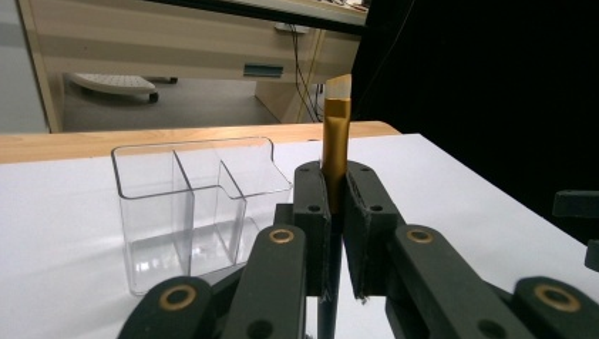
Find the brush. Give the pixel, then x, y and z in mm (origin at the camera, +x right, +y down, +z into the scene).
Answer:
(335, 158), at (11, -3, 98)

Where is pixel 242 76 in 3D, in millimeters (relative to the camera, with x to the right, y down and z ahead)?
(-280, -458, 1515)

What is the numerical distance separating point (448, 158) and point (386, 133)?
5.60 inches

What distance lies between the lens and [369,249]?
0.258 feet

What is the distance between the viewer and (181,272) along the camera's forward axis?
0.820 ft

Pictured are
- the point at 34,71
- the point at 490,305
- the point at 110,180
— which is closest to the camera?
the point at 490,305

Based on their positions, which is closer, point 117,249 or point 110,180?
point 117,249

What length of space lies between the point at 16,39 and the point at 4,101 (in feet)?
0.760

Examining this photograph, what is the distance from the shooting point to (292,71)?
1.636 m

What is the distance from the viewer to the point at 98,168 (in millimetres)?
347

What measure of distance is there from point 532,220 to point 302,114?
1479 mm

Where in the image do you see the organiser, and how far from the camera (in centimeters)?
(201, 205), 21.9 centimeters

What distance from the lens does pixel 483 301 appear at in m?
0.051

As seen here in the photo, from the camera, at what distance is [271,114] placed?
200.2cm

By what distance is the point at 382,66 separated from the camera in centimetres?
143.0

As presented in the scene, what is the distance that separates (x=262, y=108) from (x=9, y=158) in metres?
1.733

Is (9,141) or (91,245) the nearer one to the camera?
(91,245)

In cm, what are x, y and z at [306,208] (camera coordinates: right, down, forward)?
(0.2, 1.0, 8.0)

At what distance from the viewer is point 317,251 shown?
0.262 ft
